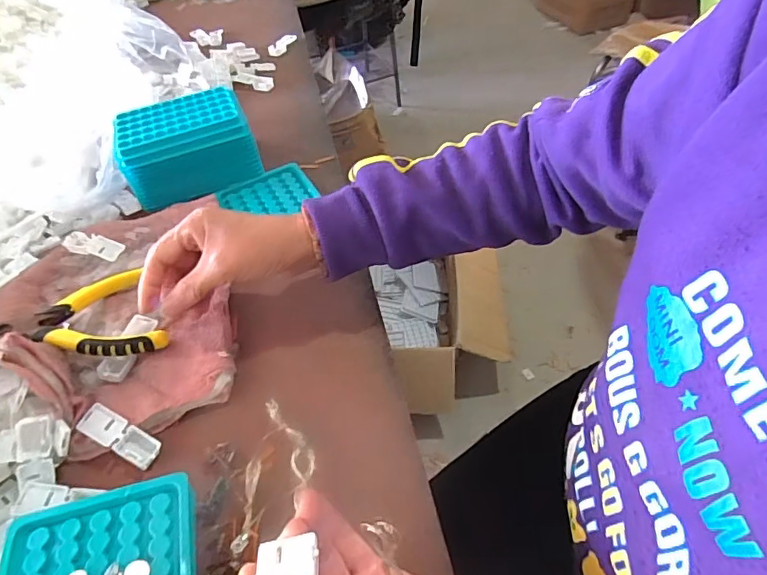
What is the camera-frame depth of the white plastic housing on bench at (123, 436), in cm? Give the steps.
Opposite edges: (83, 414), (156, 458)
Real span parallel to the image plane ≈ 5.8 cm
Apparent span = √((156 - 83)² + (458 - 414)²) = 85 px
Focal length ≈ 500 px
Depth = focal length × real span / apparent span = 500 × 5.8 / 85 = 34.1 cm
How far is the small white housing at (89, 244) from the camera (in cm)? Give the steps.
Opposite edges: (64, 238), (122, 252)
Real span parallel to the image plane ≈ 5.8 cm
Apparent span = √((122 - 64)² + (252 - 238)²) = 60 px
Depth = focal length × real span / apparent span = 500 × 5.8 / 60 = 48.3 cm
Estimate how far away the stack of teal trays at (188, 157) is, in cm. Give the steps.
Opposite edges: (118, 168), (250, 128)
Real span parallel to the image plane ≈ 14.9 cm
Apparent span = √((250 - 118)² + (168 - 128)²) = 138 px
Depth = focal length × real span / apparent span = 500 × 14.9 / 138 = 54.0 cm
